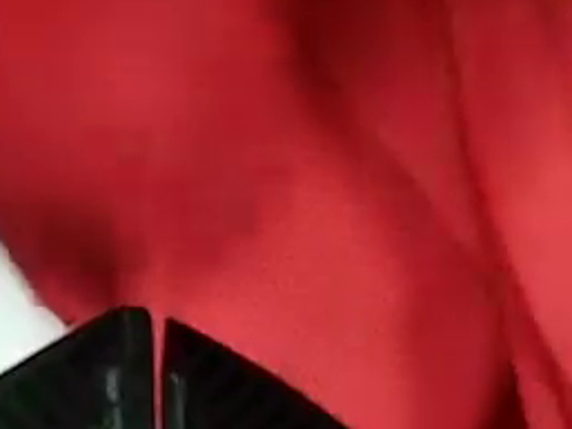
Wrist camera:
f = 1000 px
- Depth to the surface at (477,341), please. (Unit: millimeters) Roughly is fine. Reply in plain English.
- Roughly 166 millimeters from the viewpoint.
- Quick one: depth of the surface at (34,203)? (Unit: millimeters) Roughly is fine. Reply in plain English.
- Depth: 147 millimeters.
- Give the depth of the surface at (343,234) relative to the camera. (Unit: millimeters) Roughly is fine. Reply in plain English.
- 160 millimeters.
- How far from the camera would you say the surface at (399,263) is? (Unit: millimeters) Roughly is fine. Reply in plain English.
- About 162 millimeters from the camera.
